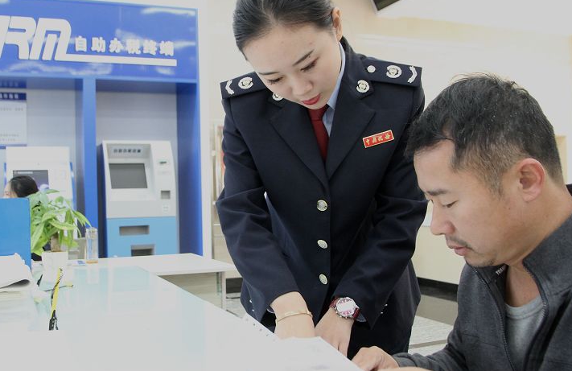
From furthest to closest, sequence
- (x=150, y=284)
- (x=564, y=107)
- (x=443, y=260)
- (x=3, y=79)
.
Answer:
(x=564, y=107)
(x=443, y=260)
(x=3, y=79)
(x=150, y=284)

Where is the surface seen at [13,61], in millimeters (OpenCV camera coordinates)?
(-1914, -869, 4306)

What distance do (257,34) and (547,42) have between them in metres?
8.31

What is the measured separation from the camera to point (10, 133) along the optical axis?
15.6 feet

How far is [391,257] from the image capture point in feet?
4.31

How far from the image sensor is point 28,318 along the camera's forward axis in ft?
4.95

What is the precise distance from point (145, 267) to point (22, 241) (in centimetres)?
67

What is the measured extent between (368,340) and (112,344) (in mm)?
592

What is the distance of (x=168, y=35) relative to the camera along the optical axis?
15.4 ft

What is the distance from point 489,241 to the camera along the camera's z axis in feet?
3.07

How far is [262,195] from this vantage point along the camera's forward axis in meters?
1.51

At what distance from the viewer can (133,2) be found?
4791 millimetres

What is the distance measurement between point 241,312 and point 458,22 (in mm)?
4875

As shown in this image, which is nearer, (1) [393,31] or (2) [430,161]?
(2) [430,161]

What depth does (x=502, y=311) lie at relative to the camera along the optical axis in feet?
3.40

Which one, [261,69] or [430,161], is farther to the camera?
[261,69]

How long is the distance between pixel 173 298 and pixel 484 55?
7.11 m

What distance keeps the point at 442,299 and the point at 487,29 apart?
3.92 metres

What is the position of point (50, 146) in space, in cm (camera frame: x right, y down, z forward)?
(-187, -31, 486)

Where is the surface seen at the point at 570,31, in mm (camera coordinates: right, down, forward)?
(3945, -2128, 8581)

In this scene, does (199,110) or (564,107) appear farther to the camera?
(564,107)

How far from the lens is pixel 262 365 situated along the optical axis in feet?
3.56

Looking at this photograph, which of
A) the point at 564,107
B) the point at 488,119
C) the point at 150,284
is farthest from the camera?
the point at 564,107
